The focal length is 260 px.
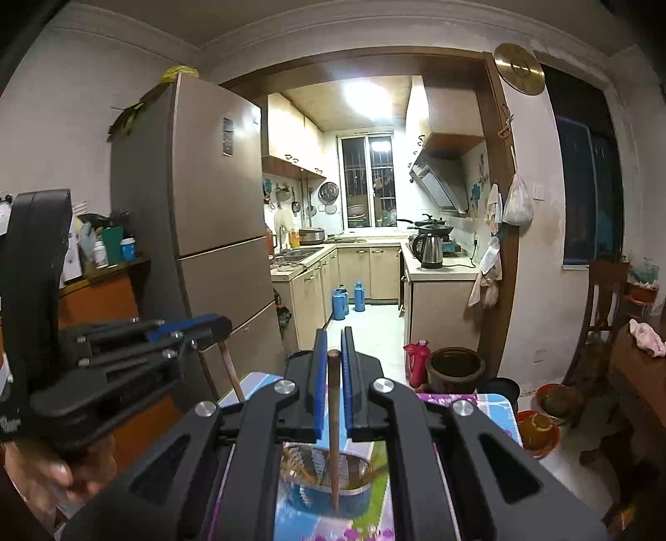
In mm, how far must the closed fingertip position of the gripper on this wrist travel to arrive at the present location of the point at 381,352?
2176

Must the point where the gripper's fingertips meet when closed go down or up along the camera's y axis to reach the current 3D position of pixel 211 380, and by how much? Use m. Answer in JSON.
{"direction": "down", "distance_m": 0.383}

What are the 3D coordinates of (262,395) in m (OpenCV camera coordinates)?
(-0.023, 0.038, 0.073)

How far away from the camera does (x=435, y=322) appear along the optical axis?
1.593 meters

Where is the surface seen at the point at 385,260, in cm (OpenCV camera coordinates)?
(60.9, -18.1, 301.3)

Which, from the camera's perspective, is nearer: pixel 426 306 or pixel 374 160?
pixel 426 306

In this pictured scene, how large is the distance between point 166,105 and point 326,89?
1.738m

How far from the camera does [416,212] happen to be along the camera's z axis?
3.214 meters

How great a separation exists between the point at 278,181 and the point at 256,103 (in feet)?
3.799

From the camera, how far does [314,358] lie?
0.098 metres

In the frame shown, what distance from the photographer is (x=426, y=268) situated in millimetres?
1635

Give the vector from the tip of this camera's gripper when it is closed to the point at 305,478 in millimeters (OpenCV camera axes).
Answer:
(-45, 264, 160)

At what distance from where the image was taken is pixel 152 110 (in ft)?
2.143

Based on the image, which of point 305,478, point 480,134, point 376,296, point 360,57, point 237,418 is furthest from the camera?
point 376,296

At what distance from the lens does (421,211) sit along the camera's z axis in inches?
124.99

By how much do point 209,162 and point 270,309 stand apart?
31.12 inches

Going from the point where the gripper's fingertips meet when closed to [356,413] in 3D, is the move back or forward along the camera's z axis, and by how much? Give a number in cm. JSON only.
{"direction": "back", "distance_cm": 5.9}

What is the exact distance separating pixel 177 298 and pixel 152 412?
54.3cm

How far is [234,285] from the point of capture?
1.024 meters

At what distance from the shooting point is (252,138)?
3.527 ft

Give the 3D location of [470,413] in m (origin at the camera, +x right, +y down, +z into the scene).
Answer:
(0.042, 0.042, 0.062)

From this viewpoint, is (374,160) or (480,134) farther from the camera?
(374,160)

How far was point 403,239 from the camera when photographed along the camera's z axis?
9.846 feet

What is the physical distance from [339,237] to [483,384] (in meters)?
2.555

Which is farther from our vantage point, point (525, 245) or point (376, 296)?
point (376, 296)

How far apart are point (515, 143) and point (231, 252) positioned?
1503 millimetres

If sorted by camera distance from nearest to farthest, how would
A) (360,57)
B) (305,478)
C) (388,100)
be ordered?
(305,478) → (360,57) → (388,100)
